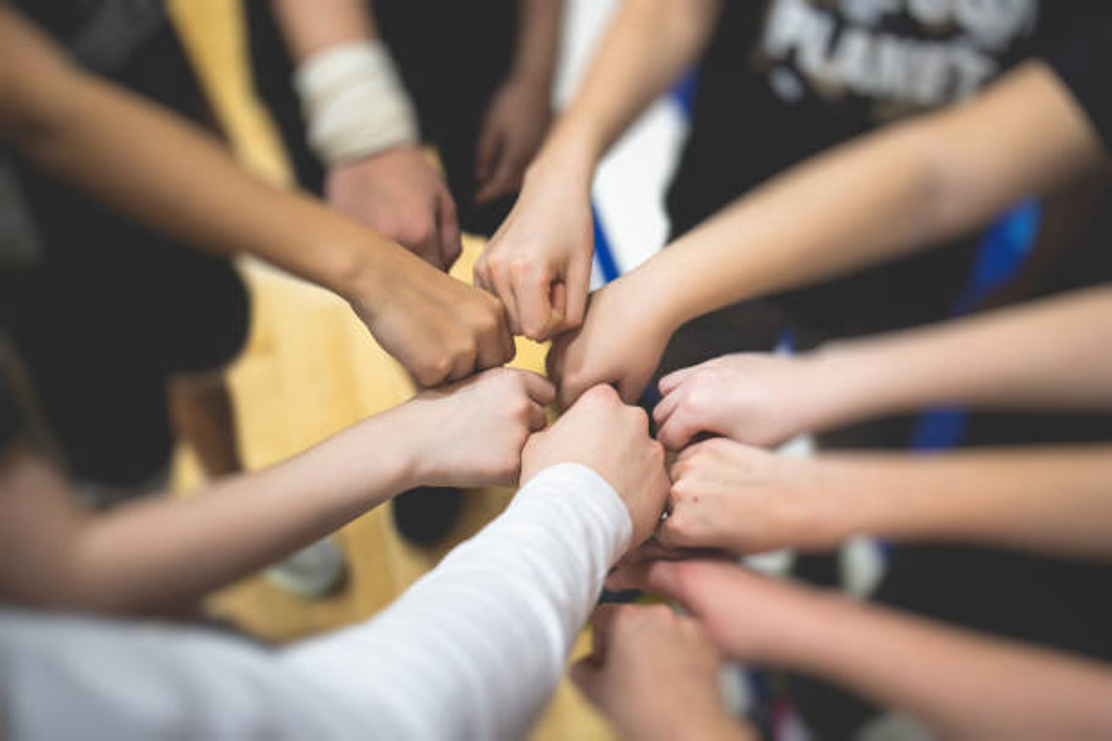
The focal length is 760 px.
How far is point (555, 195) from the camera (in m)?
0.526
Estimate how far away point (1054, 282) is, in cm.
43.9
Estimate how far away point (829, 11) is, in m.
0.484
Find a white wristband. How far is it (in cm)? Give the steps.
Location: (355, 102)
Endpoints: (320, 51), (384, 149)
Size in the image = √((384 − 320)² + (149 − 51)²) = 117 px
Real size ≈ 7.5 cm
Distance from the camera = focal length × real size / size in the image = 760 × 7.5 / 117 = 48.7 cm
